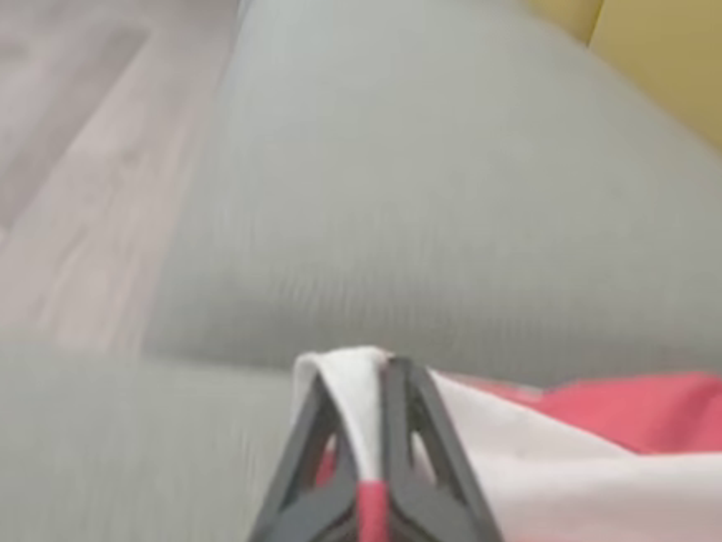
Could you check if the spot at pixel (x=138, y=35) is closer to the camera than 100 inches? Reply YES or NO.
YES
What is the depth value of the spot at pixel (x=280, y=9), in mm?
1077 millimeters
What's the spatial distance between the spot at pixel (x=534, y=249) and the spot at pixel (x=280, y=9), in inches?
26.5 inches
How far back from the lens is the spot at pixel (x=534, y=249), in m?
0.531 meters
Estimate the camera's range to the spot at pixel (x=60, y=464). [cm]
25.8 centimeters
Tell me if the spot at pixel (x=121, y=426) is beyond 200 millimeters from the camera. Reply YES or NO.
YES
